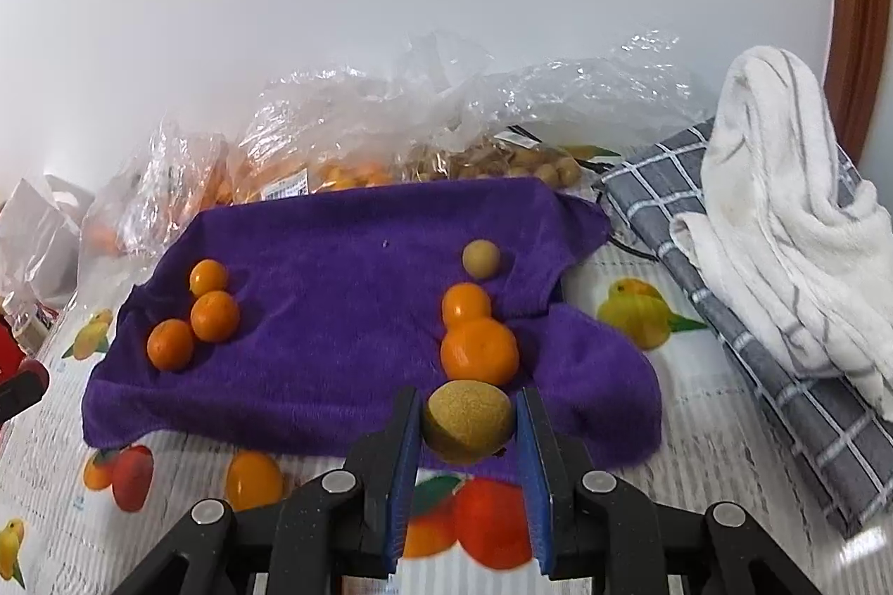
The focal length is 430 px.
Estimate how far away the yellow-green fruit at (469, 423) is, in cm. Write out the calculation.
Real size ≈ 2.3 cm
Opposite edges: (465, 379), (473, 462)
Size in pixels = √((473 − 465)² + (462 − 379)²) = 83 px
Depth = focal length × real size ÷ size in pixels = 430 × 2.3 ÷ 83 = 11.9 cm
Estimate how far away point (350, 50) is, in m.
0.385
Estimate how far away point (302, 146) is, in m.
0.383
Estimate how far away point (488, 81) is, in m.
0.329
